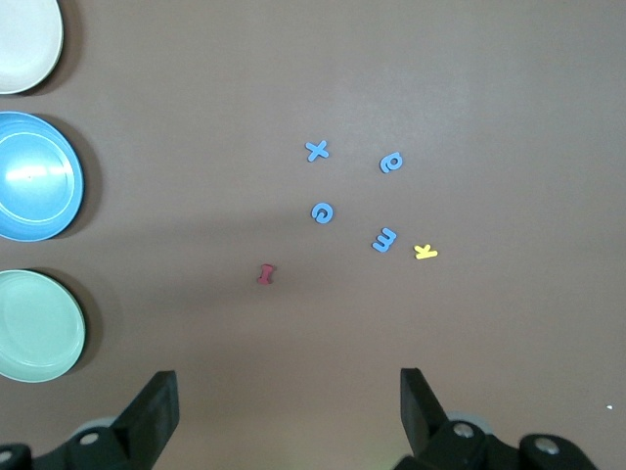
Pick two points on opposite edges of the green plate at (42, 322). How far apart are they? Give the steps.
Real span ≈ 18.3 cm
Edge pixels: (42, 275), (42, 381)
Span in the image = 381 - 275 = 106 px
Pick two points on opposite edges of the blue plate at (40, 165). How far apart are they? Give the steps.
Real span ≈ 18.4 cm
Edge pixels: (42, 119), (42, 239)
Span in the image = 239 - 119 = 120 px
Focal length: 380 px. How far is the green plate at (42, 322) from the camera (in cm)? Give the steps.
Depth = focal length * real span / span in the image = 380 * 18.3 / 106 = 65.6 cm
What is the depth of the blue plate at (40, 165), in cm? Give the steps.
Depth = focal length * real span / span in the image = 380 * 18.4 / 120 = 58.3 cm
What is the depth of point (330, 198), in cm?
58.8
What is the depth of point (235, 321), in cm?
63.3
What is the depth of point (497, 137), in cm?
56.2
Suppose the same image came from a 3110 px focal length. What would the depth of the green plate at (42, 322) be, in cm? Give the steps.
Depth = focal length * real span / span in the image = 3110 * 18.3 / 106 = 536.9 cm
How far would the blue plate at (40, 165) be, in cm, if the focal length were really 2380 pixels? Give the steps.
Depth = focal length * real span / span in the image = 2380 * 18.4 / 120 = 364.9 cm
